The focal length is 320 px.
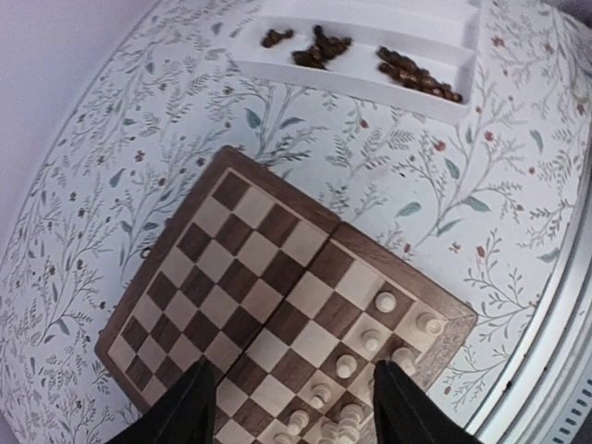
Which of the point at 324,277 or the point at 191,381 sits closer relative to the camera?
the point at 191,381

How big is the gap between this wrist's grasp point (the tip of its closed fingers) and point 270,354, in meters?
0.171

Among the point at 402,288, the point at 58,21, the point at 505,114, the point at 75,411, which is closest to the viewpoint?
the point at 402,288

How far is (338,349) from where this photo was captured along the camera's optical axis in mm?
239

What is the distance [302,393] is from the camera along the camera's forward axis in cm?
23.6

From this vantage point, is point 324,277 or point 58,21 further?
point 58,21

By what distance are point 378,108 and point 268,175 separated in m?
0.134

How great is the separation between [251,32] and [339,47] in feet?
0.372

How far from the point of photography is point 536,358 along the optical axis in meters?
0.211

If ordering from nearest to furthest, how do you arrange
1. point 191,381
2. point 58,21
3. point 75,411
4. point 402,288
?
point 191,381 < point 402,288 < point 75,411 < point 58,21

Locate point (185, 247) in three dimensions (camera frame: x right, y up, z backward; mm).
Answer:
(-105, -29, -295)

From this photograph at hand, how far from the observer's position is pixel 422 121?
0.952 ft

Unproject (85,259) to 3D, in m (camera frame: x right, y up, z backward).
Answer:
(-0.281, -0.057, -0.360)

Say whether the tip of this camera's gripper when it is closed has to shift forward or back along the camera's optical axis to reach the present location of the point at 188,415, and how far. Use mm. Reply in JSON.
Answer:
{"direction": "back", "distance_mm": 22}

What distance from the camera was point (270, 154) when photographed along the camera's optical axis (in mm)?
323

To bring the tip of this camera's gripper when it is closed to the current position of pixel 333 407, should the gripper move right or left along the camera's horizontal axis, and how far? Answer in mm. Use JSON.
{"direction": "right", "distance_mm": 33}

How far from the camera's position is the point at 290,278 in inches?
10.29

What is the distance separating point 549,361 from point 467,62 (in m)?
0.315

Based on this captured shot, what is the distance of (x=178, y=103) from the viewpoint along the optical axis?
1.234 feet

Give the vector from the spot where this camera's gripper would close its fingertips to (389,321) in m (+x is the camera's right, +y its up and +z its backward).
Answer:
(0.076, -0.031, -0.140)

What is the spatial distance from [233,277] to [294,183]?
10.8cm

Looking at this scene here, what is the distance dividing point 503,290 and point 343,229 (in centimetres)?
16.0

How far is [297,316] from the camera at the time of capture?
25.3cm

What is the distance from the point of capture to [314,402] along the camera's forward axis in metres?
0.232

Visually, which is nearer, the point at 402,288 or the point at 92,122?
the point at 402,288

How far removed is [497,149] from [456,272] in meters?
0.131

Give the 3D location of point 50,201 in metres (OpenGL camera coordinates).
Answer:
(-0.398, 0.027, -0.411)
